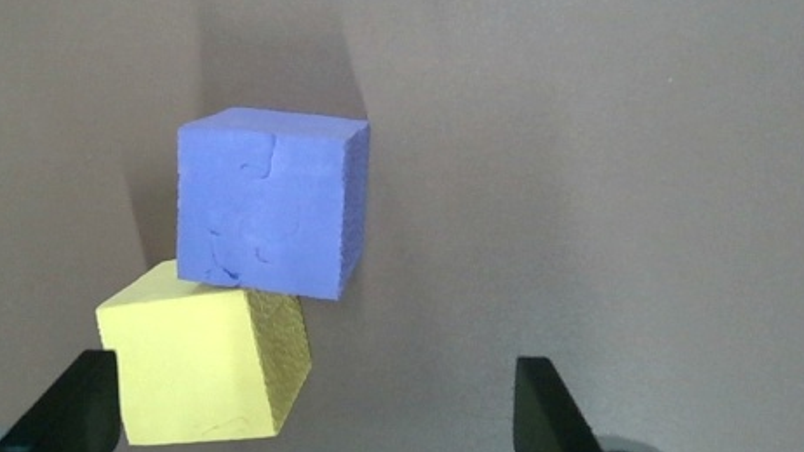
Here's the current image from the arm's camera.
[request] When adding a border on one side to centre the yellow block at (204, 372), which side gets the border, left or right?
[reply] left
[request] Would the yellow block at (204, 372) be left of centre in a horizontally flipped copy of this image?
[reply] no
[request] If the purple block at (270, 204) were pushed sideways toward the image's nearest edge, would it go right or left?
[reply] left
